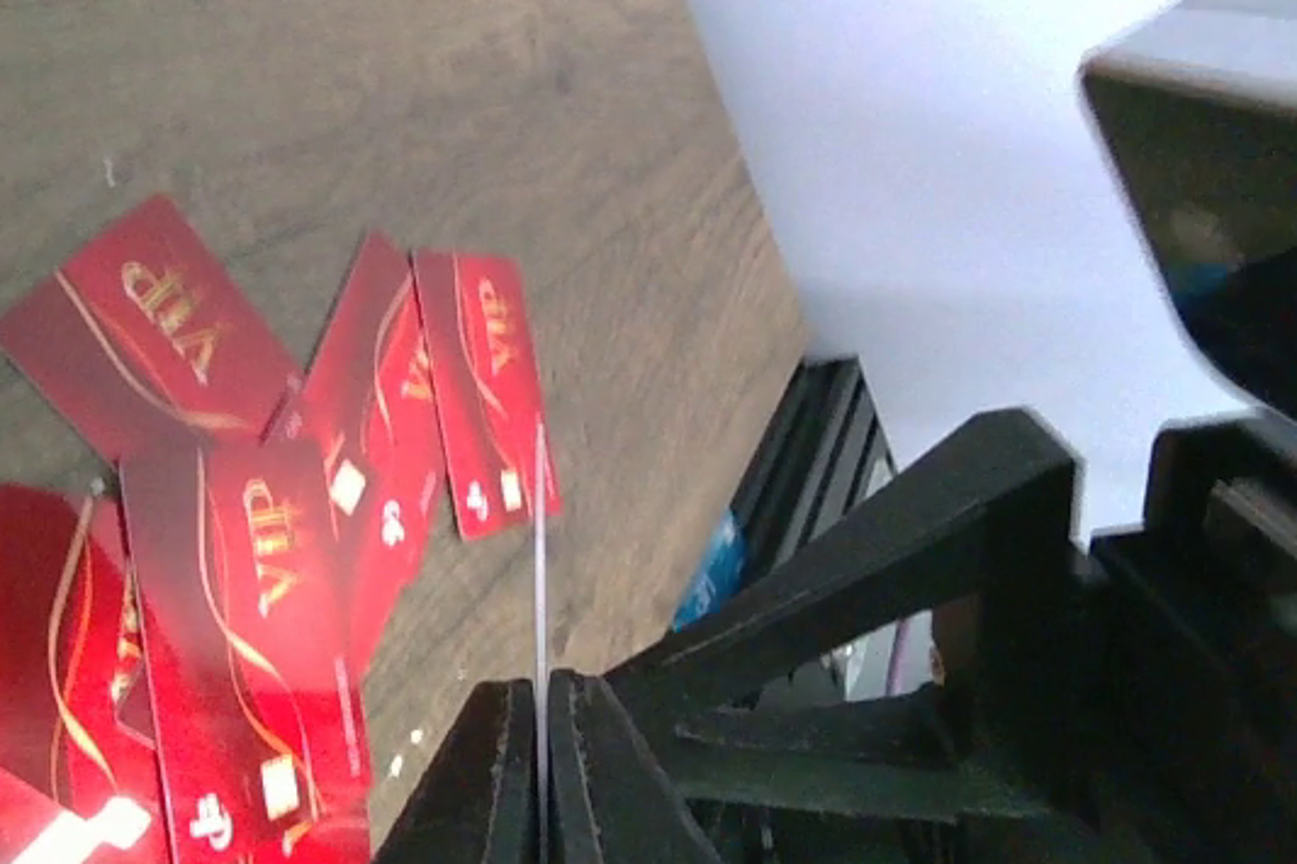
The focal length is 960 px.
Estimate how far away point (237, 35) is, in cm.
24.3
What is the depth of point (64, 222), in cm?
19.5
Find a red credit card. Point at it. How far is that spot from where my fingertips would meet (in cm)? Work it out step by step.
Where the fingertips would meet: pixel (541, 735), depth ≈ 9.5 cm
Red credit card: pixel (139, 337), depth ≈ 20.4 cm
Ahead = object depth − fingertip depth = 20.4 − 9.5 = 10.9 cm
Right of the fingertips ≈ -8.5 cm
Down from the fingertips ≈ -4.6 cm
Total distance = √(ahead² + right² + down²) = √(10.9² + (-8.5)² + (-4.6)²) = 14.6 cm
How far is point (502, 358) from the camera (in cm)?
30.8
